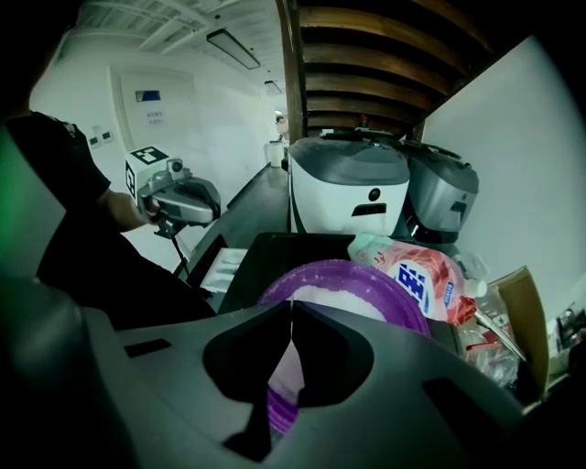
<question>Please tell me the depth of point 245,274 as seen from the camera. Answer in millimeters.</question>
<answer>About 332 mm</answer>
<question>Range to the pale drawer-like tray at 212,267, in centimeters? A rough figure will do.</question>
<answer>About 42 cm</answer>
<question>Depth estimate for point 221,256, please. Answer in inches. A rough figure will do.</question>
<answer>About 18 in</answer>
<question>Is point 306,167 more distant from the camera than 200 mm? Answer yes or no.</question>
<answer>Yes</answer>
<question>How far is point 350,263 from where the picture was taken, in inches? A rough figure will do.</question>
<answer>About 6 in</answer>
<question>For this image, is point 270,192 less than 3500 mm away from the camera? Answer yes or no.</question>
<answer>Yes</answer>
